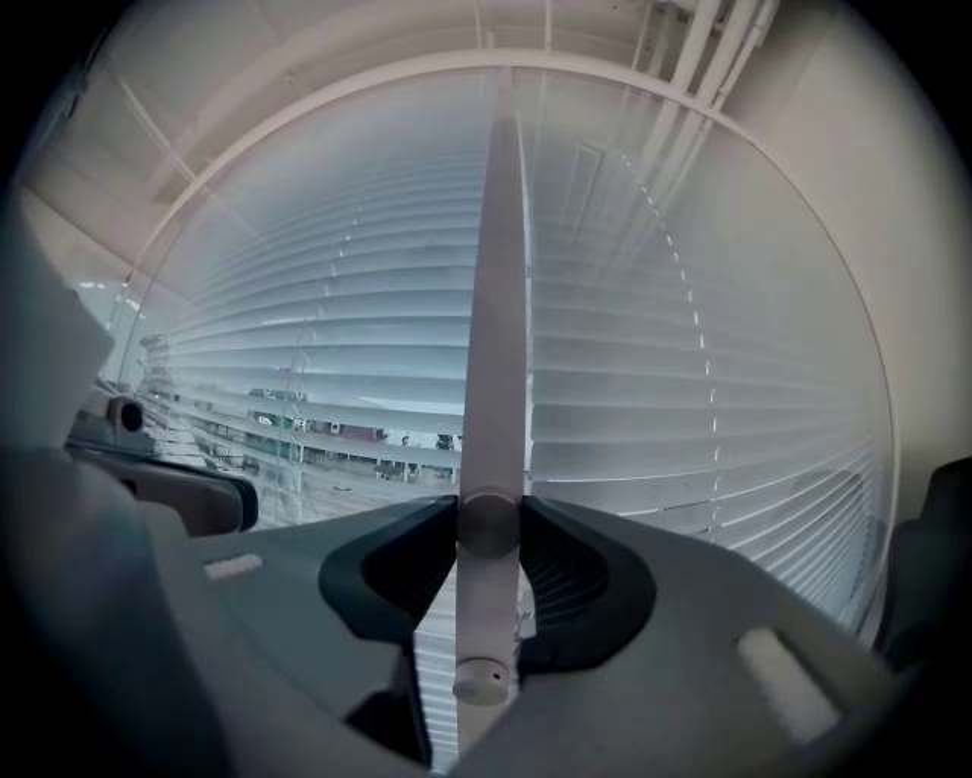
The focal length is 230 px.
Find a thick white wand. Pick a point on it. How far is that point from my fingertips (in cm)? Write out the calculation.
Where the fingertips would meet: at (474, 493), depth ≈ 10.7 cm
Thick white wand: at (497, 365), depth ≈ 11.2 cm
Forward = object depth − fingertip depth = 11.2 − 10.7 = 0.5 cm
Right of the fingertips ≈ 1.1 cm
Down from the fingertips ≈ -6.3 cm
Straight-line distance = √(forward² + right² + down²) = √(0.5² + 1.1² + (-6.3)²) = 6.4 cm
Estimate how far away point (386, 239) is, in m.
0.190
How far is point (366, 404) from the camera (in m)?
0.159
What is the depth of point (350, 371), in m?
0.163
